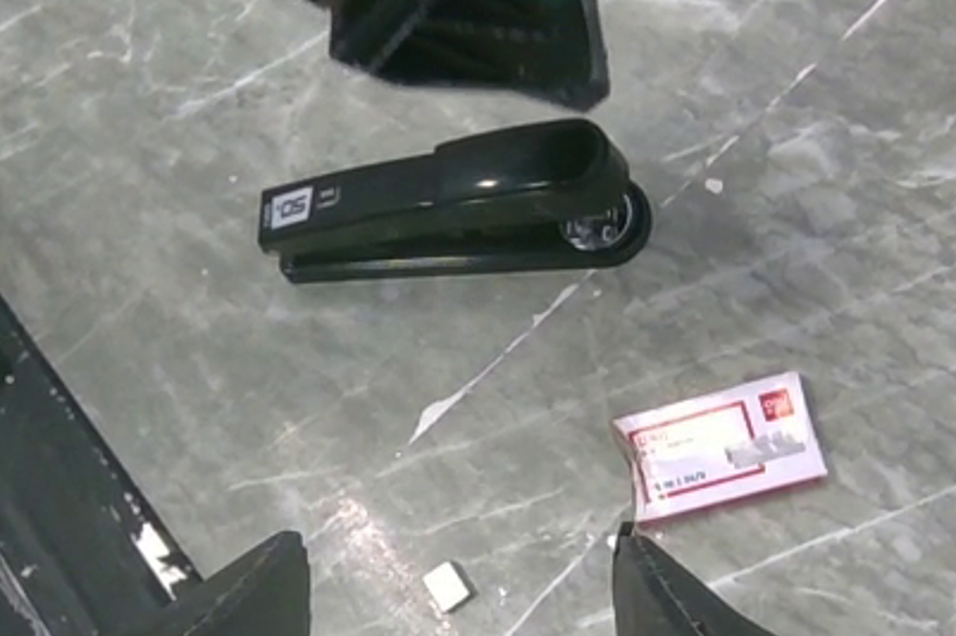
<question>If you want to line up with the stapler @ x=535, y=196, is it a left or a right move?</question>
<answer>right</answer>
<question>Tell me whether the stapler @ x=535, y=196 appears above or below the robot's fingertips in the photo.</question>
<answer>above</answer>
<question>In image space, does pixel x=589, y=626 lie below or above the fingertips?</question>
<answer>below</answer>
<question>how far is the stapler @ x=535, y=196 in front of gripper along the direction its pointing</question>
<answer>0.182 m</answer>
